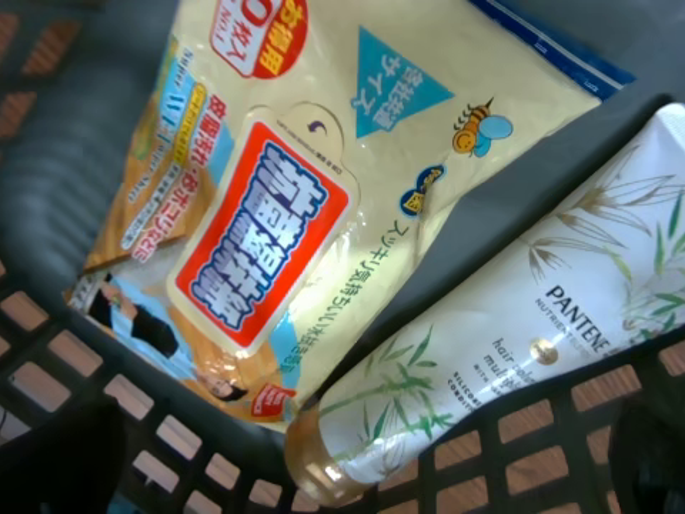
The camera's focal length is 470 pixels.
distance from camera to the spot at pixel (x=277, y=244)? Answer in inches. roughly 6.8 inches
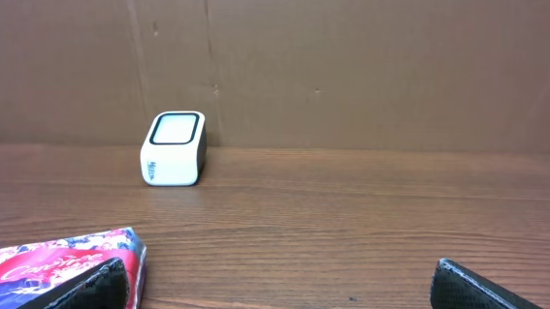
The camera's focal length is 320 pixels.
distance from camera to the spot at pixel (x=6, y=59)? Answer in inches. roughly 24.5 inches
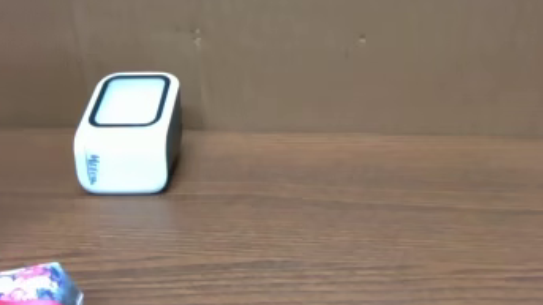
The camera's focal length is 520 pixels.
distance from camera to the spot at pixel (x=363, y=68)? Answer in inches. roughly 23.6 inches
